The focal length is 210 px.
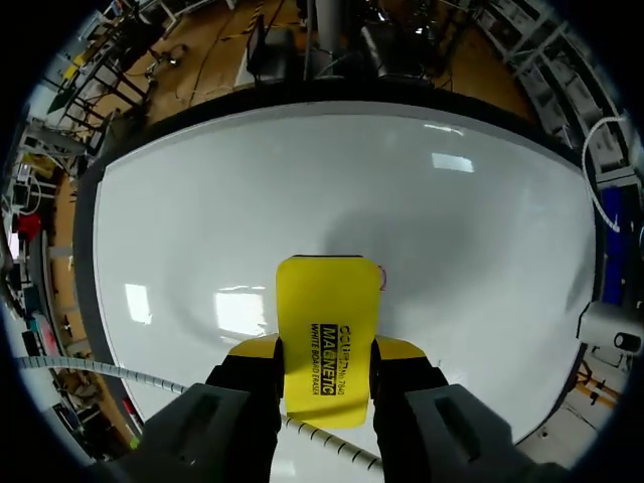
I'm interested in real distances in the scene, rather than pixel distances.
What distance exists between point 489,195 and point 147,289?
1.197ft

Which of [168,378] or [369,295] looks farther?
[168,378]

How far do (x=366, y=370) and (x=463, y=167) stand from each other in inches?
7.28

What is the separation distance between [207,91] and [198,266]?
146.4 cm

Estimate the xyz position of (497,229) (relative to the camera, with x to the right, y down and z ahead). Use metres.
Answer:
(0.166, -0.016, 0.157)

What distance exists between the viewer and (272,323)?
0.162 meters

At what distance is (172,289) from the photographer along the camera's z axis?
16.4 centimetres

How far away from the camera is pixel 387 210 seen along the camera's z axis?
0.525 feet

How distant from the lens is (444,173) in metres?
0.159

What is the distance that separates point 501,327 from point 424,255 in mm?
134

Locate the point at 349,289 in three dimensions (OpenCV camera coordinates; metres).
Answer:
(0.010, 0.019, 0.091)

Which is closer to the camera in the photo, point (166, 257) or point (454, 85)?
point (166, 257)

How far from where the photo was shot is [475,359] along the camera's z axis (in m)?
0.157

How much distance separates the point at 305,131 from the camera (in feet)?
0.531

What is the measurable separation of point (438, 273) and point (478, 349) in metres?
0.104

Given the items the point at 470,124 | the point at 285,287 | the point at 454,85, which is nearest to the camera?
the point at 285,287

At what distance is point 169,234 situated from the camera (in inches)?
6.49

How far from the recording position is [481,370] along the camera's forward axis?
157 millimetres

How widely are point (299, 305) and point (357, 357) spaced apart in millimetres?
38

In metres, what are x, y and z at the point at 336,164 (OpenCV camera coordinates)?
(0.008, -0.065, 0.161)

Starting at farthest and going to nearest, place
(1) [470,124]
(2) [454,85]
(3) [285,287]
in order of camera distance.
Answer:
(2) [454,85], (1) [470,124], (3) [285,287]

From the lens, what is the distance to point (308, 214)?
162 millimetres
